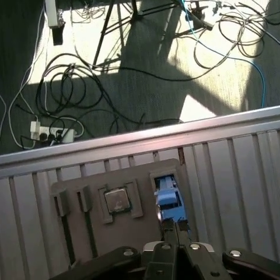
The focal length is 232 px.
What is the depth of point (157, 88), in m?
1.201
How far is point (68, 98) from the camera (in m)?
1.218
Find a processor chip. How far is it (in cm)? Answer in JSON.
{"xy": [116, 200], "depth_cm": 34.7}
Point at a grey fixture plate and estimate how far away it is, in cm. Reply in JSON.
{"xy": [74, 233], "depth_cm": 35.8}
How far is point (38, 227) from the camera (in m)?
0.368
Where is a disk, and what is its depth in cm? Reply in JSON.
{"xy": [168, 197], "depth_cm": 20.3}
